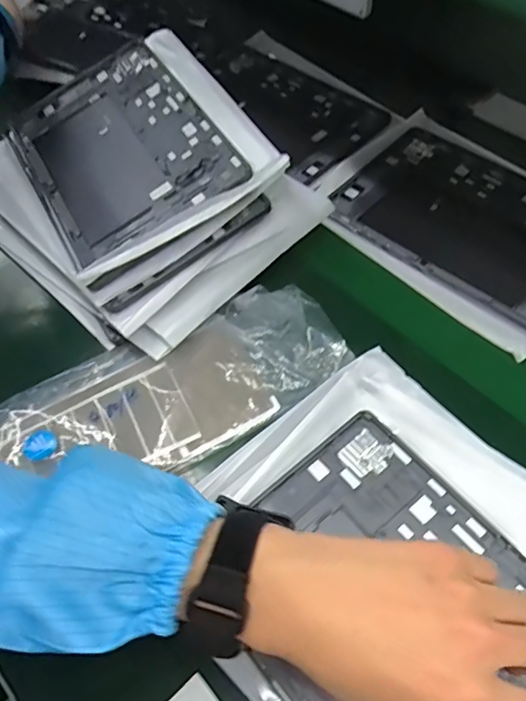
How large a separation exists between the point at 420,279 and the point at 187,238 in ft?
0.683

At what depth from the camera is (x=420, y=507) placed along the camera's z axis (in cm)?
35.3

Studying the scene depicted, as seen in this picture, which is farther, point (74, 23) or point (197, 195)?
point (74, 23)

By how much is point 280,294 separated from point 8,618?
0.977ft

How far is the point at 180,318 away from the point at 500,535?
0.963 ft

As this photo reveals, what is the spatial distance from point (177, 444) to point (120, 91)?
1.219 feet

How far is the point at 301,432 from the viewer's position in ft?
1.273

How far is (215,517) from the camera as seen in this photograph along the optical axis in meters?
0.261

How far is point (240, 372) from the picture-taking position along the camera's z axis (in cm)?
44.5

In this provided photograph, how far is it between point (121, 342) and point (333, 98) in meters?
0.405

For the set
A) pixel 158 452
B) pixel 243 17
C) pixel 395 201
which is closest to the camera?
pixel 158 452

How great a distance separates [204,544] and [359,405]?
190mm

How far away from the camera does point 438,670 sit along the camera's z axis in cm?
21.7

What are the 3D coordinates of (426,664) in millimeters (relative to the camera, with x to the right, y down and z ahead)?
(69, 132, 217)

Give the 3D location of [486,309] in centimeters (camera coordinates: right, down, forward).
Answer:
(19.8, -3.6, 47.3)

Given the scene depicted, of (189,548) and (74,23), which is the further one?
(74,23)

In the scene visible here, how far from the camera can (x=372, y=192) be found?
1.872 feet

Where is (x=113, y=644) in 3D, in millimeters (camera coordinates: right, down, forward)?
(-65, 127, 229)

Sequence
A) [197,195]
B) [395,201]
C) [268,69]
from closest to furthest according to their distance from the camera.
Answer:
1. [197,195]
2. [395,201]
3. [268,69]

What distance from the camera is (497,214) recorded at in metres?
0.541

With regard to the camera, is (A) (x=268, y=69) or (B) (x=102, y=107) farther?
(A) (x=268, y=69)

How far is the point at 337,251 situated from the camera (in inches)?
19.34

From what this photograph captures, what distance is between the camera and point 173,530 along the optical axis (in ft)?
0.805
